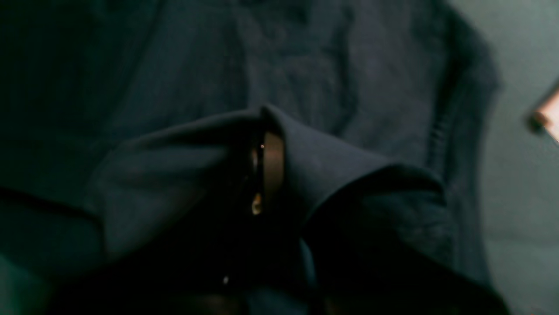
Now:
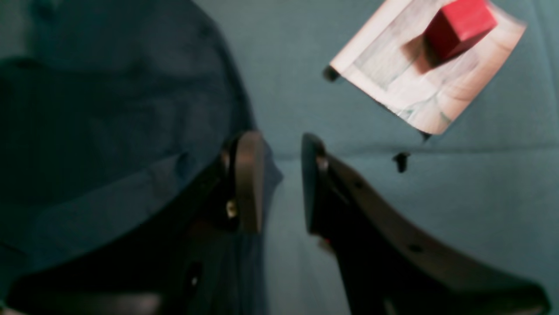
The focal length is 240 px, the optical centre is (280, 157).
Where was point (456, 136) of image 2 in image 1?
out of view
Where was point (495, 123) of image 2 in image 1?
out of view
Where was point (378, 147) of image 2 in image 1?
out of view
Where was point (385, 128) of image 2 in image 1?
out of view
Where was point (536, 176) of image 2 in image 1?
out of view
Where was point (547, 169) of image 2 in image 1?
out of view
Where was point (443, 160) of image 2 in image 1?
out of view
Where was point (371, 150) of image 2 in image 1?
out of view
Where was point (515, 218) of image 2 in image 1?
out of view
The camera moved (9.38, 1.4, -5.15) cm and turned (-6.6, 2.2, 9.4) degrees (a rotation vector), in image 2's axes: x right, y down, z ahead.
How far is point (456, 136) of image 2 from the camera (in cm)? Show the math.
Match in image 1: out of view, so can't triangulate
Depth ≈ 19.0 cm
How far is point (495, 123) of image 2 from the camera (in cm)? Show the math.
Match in image 1: out of view, so can't triangulate
Depth ≈ 18.8 cm
